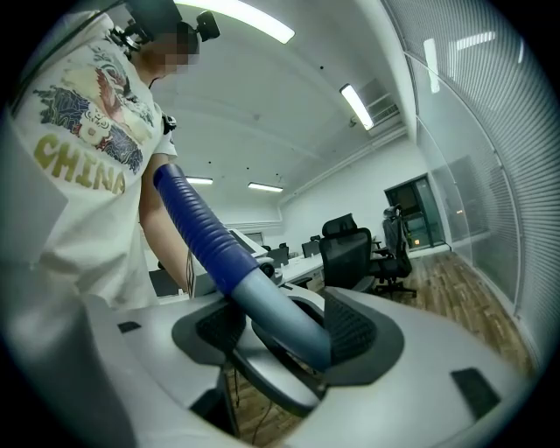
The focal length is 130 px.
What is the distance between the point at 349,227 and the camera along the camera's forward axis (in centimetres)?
114.4

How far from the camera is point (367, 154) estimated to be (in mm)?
3170

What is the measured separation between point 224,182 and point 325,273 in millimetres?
4308

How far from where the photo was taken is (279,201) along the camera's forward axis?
18.751 ft

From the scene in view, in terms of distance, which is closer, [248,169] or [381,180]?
[381,180]

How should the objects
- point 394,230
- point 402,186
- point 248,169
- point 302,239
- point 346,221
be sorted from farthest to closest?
point 302,239, point 248,169, point 402,186, point 394,230, point 346,221

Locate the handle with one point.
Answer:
(262, 297)

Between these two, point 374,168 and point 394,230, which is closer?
point 394,230

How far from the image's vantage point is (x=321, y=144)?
11.450ft

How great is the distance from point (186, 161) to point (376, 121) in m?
4.823

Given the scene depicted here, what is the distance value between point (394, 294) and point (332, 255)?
1256mm

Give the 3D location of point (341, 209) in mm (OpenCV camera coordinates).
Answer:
(1851, -496, 3950)

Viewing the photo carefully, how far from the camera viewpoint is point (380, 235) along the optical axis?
3206mm

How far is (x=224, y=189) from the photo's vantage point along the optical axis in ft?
14.646

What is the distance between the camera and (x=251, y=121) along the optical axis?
7.754ft

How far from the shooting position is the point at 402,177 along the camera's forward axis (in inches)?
104.34

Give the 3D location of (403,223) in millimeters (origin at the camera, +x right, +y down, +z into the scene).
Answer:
(3296, -48, 2869)

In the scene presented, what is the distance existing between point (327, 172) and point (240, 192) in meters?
3.222
